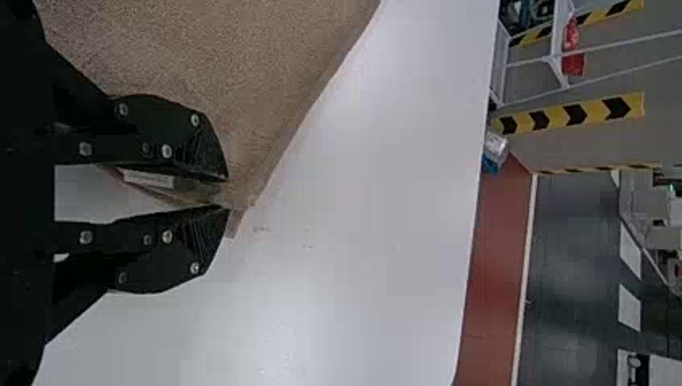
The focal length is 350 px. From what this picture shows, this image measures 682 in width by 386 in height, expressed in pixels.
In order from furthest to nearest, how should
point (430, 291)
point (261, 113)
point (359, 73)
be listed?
point (430, 291)
point (359, 73)
point (261, 113)

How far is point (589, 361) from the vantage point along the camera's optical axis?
3.913 meters

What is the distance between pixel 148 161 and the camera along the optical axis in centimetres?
13.7

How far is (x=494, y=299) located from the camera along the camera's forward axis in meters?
2.318

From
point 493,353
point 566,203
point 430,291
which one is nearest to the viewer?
point 430,291

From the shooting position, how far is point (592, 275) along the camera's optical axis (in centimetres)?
417.9

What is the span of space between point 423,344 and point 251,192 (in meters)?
0.278

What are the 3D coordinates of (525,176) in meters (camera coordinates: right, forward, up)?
(1.416, 2.752, 0.122)

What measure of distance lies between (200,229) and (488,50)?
0.524m

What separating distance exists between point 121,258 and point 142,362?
114mm

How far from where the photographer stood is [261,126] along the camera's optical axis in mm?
251

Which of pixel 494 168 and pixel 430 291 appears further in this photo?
pixel 494 168

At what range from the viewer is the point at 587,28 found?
208.9cm

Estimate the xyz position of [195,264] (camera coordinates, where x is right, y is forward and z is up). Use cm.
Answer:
(-6.7, 15.5, -3.3)

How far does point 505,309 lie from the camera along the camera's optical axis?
2436 millimetres

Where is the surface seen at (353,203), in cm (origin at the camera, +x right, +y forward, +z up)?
(0.6, 32.6, -1.1)

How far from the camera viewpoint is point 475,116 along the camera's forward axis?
0.495 meters

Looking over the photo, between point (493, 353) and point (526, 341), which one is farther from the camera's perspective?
point (526, 341)

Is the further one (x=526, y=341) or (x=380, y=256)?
(x=526, y=341)

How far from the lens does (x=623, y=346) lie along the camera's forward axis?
524.5 cm

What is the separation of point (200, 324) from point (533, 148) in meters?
2.615

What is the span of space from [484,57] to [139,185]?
50.1cm

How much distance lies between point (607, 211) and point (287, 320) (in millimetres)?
5886
